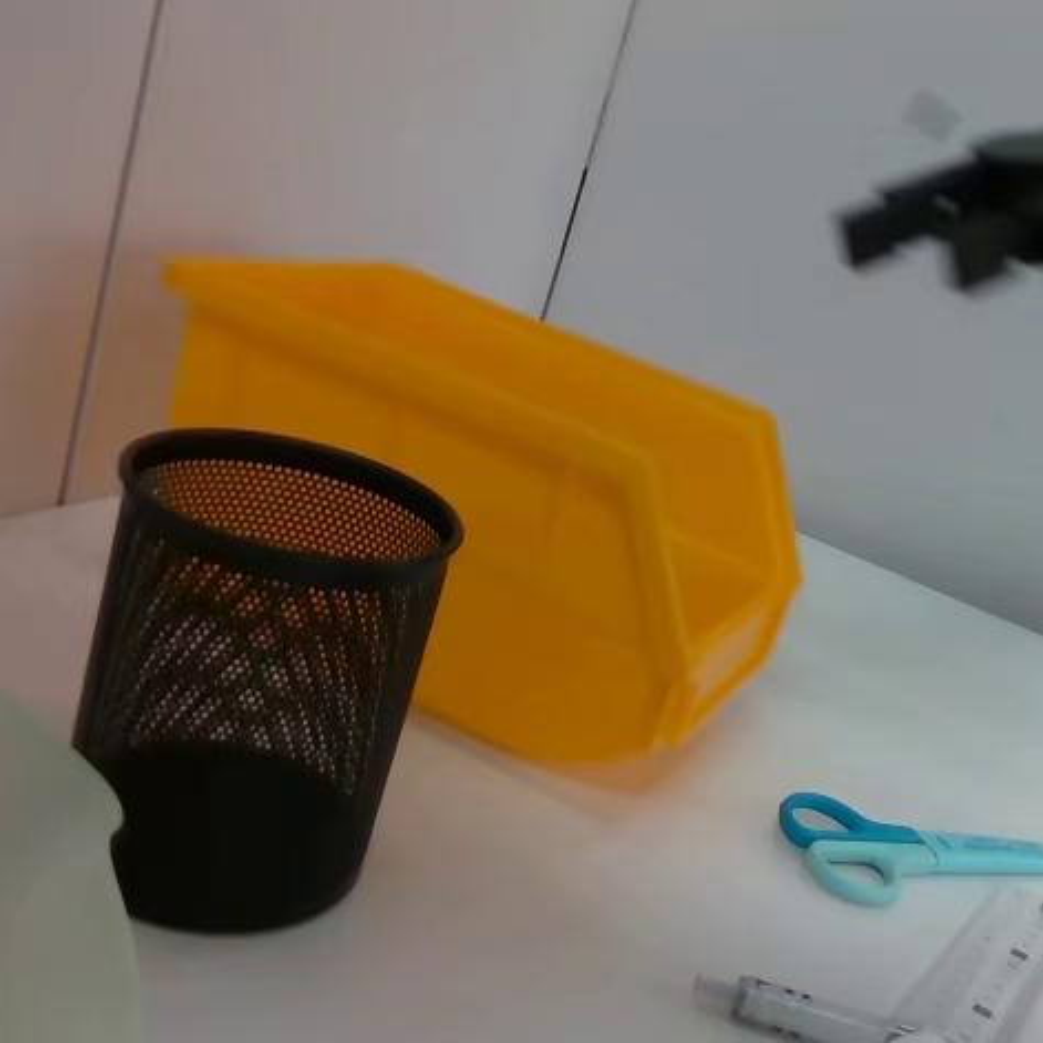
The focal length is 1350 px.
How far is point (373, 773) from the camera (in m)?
0.34
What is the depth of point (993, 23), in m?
0.77
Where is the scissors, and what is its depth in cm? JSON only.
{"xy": [906, 851], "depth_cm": 46.6}
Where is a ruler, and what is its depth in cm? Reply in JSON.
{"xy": [995, 964], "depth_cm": 41.9}
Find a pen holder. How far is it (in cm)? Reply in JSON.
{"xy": [253, 669], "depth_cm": 31.0}
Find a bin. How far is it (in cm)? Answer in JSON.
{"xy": [532, 537], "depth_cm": 42.6}
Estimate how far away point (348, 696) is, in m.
0.32
